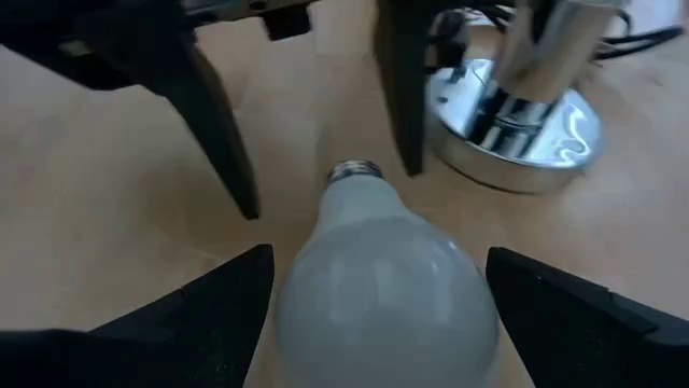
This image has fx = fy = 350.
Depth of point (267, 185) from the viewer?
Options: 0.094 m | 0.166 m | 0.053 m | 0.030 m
0.166 m
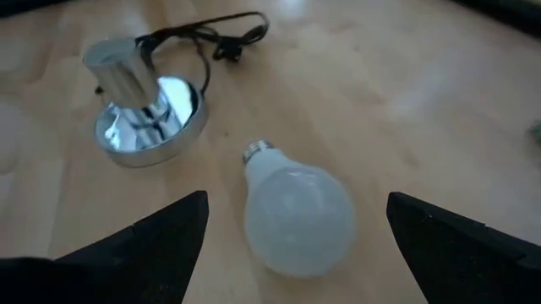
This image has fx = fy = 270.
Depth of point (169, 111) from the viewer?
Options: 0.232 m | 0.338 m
0.232 m
